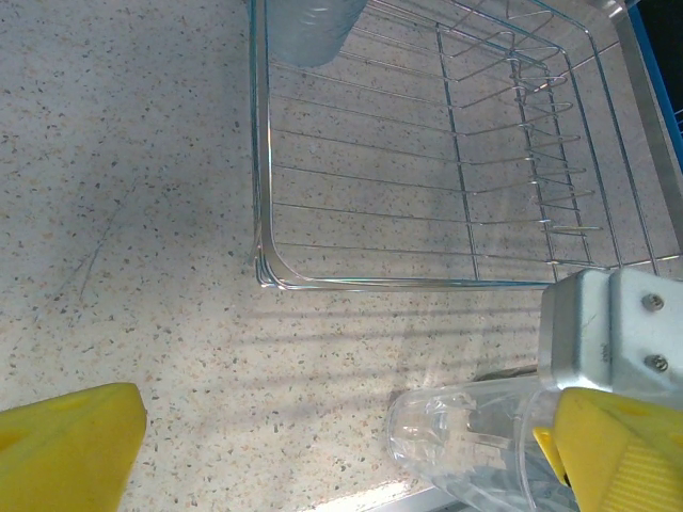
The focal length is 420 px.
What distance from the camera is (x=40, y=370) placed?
231 mm

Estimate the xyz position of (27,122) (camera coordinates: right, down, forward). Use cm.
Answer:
(-19.9, -8.4, 26.0)

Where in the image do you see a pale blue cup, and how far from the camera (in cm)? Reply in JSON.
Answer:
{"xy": [311, 26], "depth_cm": 30.7}

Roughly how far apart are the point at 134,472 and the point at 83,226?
15.1 centimetres

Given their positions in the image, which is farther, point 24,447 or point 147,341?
point 147,341

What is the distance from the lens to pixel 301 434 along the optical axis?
0.940 ft

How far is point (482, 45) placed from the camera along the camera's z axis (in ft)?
1.638

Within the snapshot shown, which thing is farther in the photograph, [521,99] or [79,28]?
[521,99]

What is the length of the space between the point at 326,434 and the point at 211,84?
27.8 cm

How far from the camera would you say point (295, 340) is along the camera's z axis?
11.88 inches

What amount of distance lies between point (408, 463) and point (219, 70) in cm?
33.2

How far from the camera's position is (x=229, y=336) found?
28.2 centimetres

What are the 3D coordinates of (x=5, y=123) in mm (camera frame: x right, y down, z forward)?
(-208, -82, 254)

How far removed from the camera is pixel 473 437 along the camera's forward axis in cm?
22.8

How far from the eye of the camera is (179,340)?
0.267 metres

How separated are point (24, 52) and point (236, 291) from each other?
208 mm

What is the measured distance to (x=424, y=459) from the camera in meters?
0.270

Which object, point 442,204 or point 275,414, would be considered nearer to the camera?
point 275,414

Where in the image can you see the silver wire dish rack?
[459,160]
